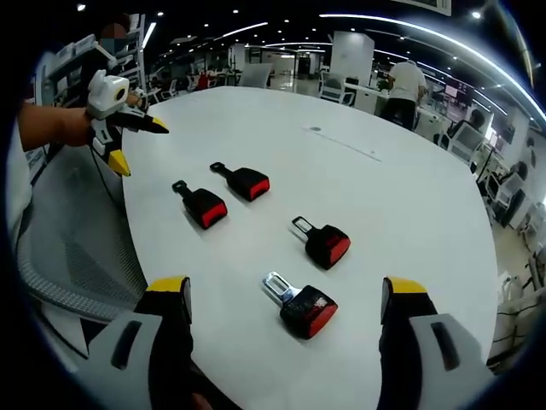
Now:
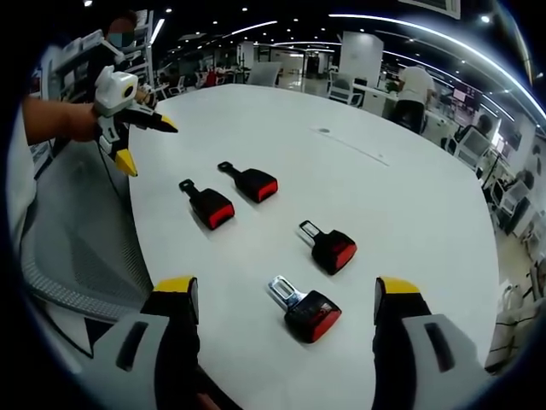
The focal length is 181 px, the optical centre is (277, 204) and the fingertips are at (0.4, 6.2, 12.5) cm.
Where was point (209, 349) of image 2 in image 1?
[207, 350]
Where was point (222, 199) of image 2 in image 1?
[214, 198]
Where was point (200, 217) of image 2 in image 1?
[194, 217]
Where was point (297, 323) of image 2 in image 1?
[293, 319]
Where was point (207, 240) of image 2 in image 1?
[201, 239]
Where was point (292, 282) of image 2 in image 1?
[286, 278]
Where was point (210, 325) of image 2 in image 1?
[206, 326]
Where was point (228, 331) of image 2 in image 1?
[223, 330]
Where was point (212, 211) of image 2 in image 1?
[204, 210]
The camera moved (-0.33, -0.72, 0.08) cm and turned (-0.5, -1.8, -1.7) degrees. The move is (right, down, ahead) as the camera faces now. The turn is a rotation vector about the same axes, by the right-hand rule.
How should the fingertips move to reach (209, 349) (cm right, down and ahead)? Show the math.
Match in image 1: (207, 350)
Lens distortion: too large to triangulate
Depth by eye ~ 14.1 cm
Right of the camera ~ -7.6 cm
Down from the camera ~ 16.1 cm
From the fingertips = (right, down, depth) - fingertips = (-7.6, 16.1, 14.1) - (0.4, 6.2, 12.5) = (-8.0, 9.9, 1.6) cm
Between the fingers? no
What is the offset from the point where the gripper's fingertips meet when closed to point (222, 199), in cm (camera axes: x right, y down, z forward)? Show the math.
Match in image 1: (214, 198)
Lens distortion: small
Corrected for the turn = (214, 198) rotated by (0.5, 1.8, 1.7) degrees = (221, 195)
Parallax in y = 195 - 199 = -4 px, too small to triangulate
Depth by eye ~ 27.9 cm
Right of the camera ~ -8.8 cm
Down from the camera ~ -0.8 cm
From the fingertips = (right, down, depth) - fingertips = (-8.8, -0.8, 27.9) - (0.4, 6.2, 12.5) = (-9.2, -7.0, 15.4) cm
Between the fingers? no
